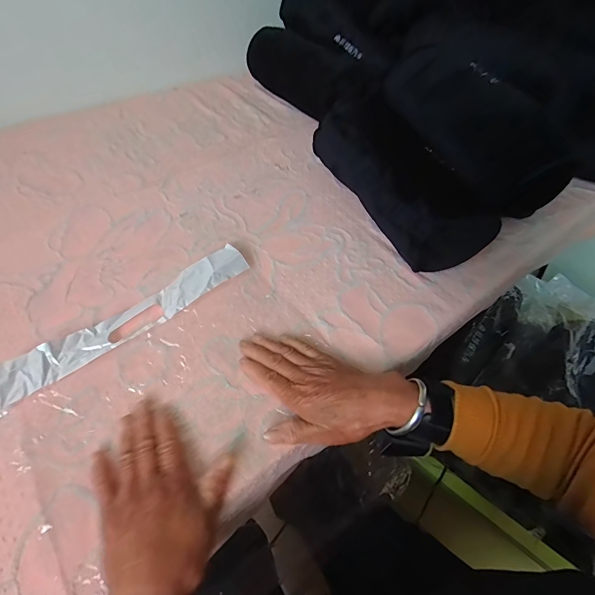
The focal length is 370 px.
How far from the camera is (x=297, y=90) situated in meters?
0.740

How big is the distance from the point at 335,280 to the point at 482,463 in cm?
25.9

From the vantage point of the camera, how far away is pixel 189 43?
0.876m

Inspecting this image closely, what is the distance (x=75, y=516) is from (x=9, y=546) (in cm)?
4.9

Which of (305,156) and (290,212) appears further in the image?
(305,156)

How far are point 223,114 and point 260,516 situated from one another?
80.1cm

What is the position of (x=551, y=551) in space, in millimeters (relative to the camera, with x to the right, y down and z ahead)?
(376, 375, 540)

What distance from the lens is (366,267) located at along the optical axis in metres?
0.503

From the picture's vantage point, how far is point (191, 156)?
0.659 metres

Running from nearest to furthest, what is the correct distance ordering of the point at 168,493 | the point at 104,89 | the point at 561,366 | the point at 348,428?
1. the point at 168,493
2. the point at 348,428
3. the point at 561,366
4. the point at 104,89

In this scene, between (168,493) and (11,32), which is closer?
(168,493)

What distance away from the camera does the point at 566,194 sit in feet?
2.028

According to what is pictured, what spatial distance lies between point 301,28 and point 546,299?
0.760m

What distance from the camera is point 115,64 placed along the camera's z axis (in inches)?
34.72

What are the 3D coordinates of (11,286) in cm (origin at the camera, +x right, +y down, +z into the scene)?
(-35.6, -1.4, 45.5)

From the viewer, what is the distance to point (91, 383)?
0.378 meters

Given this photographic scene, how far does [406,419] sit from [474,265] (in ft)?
0.896

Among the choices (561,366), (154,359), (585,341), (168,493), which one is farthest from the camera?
(585,341)

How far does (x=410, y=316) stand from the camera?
17.73 inches

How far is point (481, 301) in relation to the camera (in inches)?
19.25

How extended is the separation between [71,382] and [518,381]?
2.020 ft

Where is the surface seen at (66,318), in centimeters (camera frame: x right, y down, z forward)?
(-27.3, 2.4, 43.1)

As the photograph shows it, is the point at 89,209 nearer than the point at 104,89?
Yes
